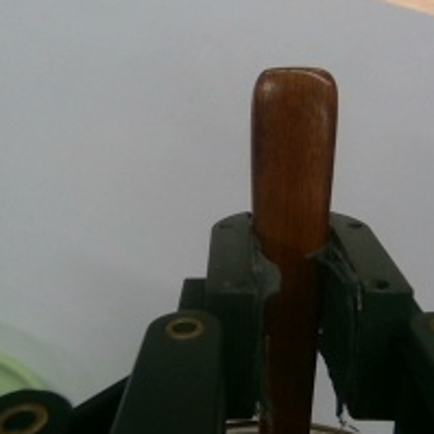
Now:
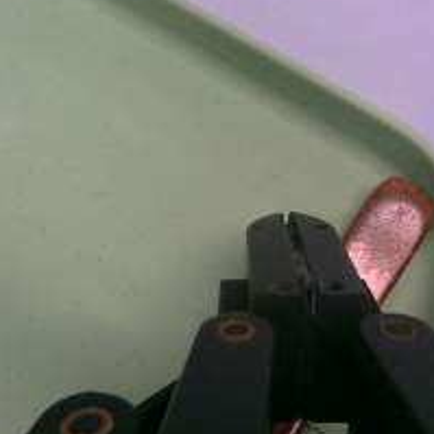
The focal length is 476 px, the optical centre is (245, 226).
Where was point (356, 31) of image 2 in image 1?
[14, 272]
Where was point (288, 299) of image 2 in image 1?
on the gripper
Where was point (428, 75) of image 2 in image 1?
[66, 297]
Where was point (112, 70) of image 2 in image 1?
out of view
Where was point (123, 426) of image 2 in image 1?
on the gripper
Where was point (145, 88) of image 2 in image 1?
out of view
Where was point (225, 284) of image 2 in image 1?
on the gripper
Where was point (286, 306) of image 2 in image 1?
on the gripper
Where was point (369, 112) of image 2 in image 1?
out of view
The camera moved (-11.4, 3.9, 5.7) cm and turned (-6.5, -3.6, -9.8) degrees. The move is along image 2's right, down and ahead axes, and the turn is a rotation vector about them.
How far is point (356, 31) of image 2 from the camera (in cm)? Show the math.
In image 1: (14, 272)
Lens distortion: small
Without the rotation = (14, 272) rotated by (6.5, 3.6, 9.8) degrees = (50, 181)
Parallax in x = 50 - 356 = -306 px
Pixels from centre = 50 - 245 = -195 px
Depth = (focal length × move right - pixels from centre × move ahead) / parallax = (476 × (-11.4) - (-195) × 5.7) / (-306) = (-5426.4 - (-1111.5)) / (-306) = -4314.9 / (-306) = 14.1 cm
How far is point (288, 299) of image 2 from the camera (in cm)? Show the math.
In image 1: it moves with the camera, so can't triangulate
Depth ≈ 7.4 cm
